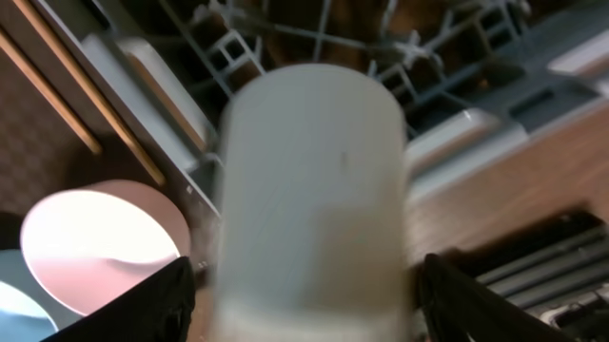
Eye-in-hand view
Query: Which one, up or down in the camera frame, makes the tool point straight at the tan strip at column 48, row 34?
Result: The gripper should go up.
Query: In the direction the gripper is pointing, how far off is the tan strip at column 48, row 34? I need it in centimeters.
Result: Still 15.6 centimetres.
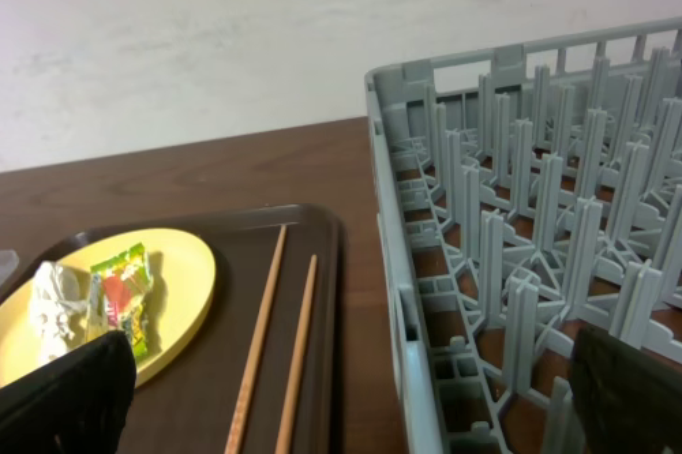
Query: Which one, up or down in the camera frame, makes the tool point straight at the chopstick at column 247, row 383?
Result: The gripper should go down.
Query: In the direction the gripper is pointing, how far off is the chopstick at column 247, row 383? I need it in centimeters.
Result: Still 13.5 centimetres.
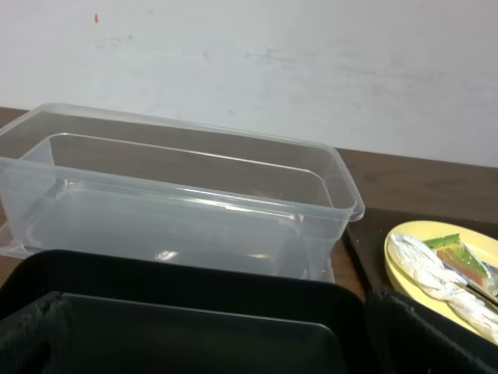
Query: In the direction the gripper is pointing, how far off is the plate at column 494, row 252? I need it in centimeters.
Result: Still 23.7 centimetres.
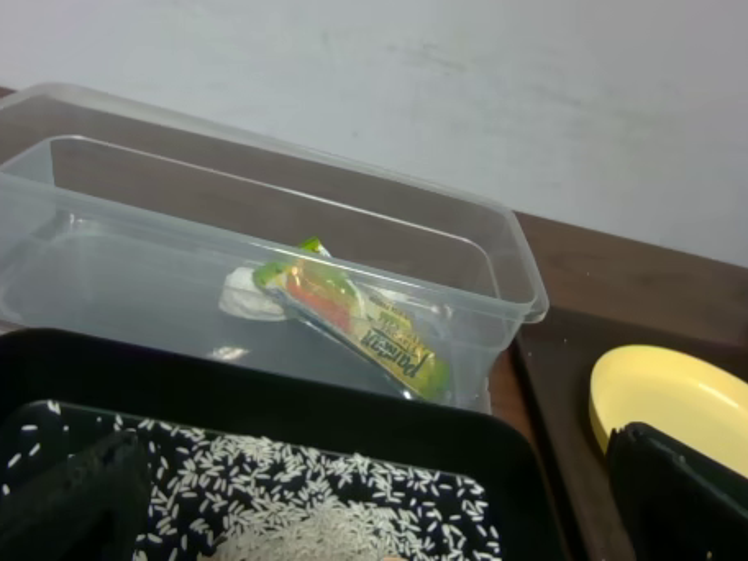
Query: In the direction the gripper is pointing, how far off is the plate at column 656, row 387? I need it in centimeters.
Result: Still 25.2 centimetres.
